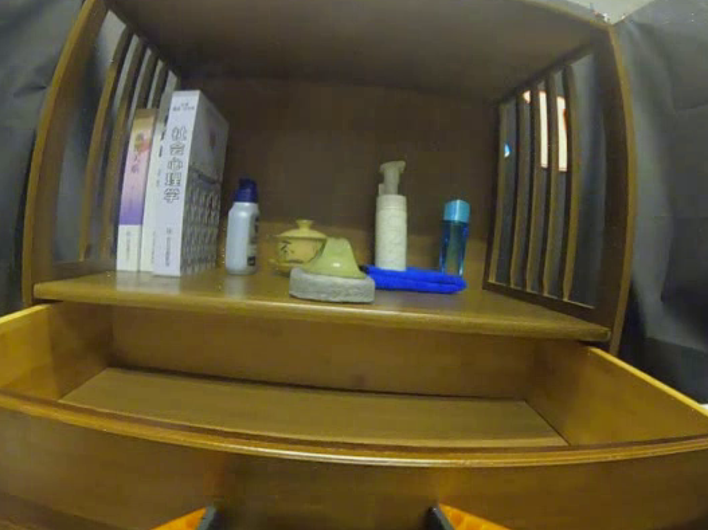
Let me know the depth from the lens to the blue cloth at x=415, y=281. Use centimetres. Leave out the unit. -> 53.2
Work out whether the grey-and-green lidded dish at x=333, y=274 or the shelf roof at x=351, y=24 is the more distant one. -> shelf roof
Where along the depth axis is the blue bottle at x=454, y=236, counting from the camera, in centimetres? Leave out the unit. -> 60.8
